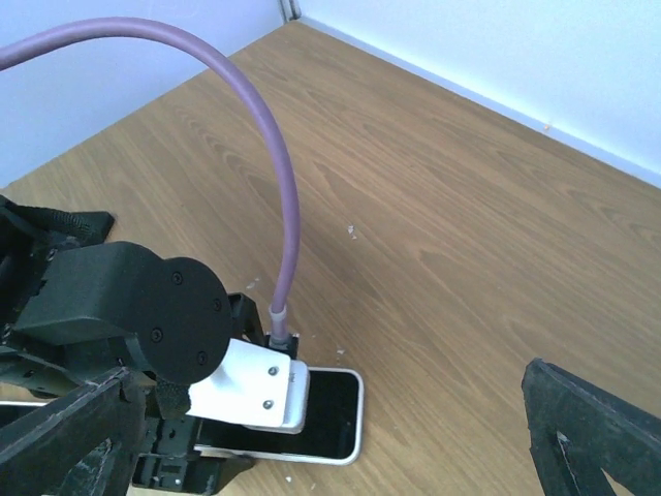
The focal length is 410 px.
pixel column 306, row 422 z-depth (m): 0.337
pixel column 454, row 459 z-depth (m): 0.310
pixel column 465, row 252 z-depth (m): 0.412
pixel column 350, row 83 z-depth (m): 0.614
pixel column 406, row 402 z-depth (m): 0.340
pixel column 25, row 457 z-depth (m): 0.060
